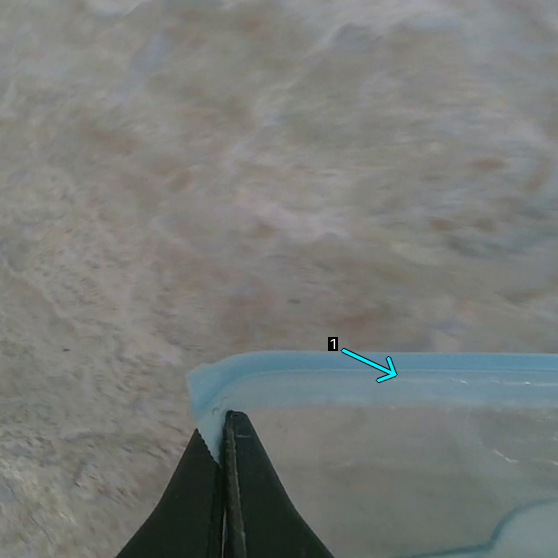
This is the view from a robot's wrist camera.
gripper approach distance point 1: 0.050 metres
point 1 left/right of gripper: Right
